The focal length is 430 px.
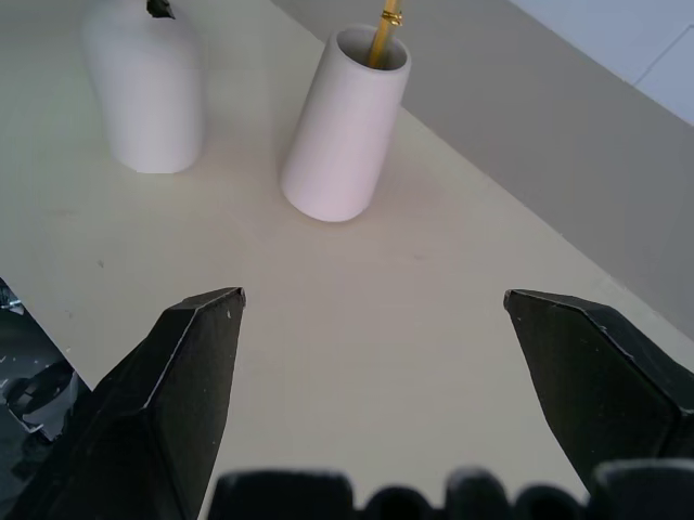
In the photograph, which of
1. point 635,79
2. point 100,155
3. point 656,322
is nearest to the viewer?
point 100,155

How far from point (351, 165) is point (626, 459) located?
0.27 metres

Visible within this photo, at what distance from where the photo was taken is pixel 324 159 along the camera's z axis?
1.046 feet

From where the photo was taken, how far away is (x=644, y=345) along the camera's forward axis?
0.07 meters

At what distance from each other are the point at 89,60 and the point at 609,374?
332mm

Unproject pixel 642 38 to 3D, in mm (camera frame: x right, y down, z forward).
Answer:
(436, -319, 614)

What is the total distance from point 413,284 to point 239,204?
0.16 meters

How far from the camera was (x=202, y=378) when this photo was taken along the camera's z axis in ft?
0.25

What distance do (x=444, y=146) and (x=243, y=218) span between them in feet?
0.81

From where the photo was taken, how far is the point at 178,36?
0.27 metres

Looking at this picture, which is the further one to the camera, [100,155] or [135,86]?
[100,155]

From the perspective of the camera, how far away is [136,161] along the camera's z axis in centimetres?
34.0

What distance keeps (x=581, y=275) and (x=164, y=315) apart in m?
0.45

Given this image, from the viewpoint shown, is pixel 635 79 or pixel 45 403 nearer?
pixel 45 403

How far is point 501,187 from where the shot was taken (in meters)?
0.47

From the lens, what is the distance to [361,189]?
13.51 inches

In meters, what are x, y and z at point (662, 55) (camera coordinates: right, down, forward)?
(0.461, -0.292, 0.611)

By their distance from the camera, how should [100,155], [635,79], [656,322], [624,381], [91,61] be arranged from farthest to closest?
[635,79] → [656,322] → [100,155] → [91,61] → [624,381]

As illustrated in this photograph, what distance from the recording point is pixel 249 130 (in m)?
0.40

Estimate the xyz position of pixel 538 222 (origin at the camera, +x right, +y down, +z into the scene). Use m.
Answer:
(0.210, -0.038, 0.454)

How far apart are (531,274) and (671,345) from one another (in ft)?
0.52

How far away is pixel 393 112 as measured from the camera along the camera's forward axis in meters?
0.29

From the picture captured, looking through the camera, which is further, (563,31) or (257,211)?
(563,31)
